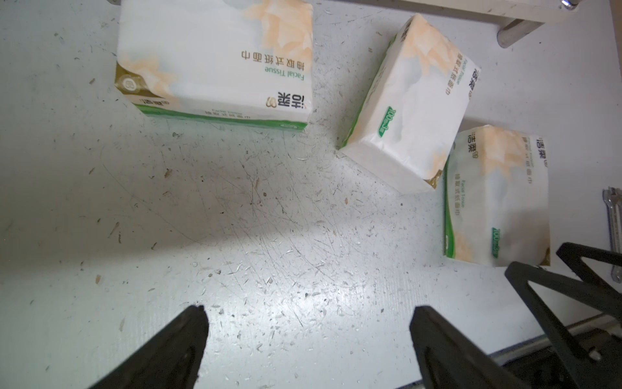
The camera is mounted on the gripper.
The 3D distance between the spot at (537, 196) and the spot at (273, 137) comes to 0.276 metres.
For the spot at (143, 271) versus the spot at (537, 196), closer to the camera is the spot at (143, 271).
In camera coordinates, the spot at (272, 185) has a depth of 0.211 metres.
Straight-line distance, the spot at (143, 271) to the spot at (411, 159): 0.245 metres.
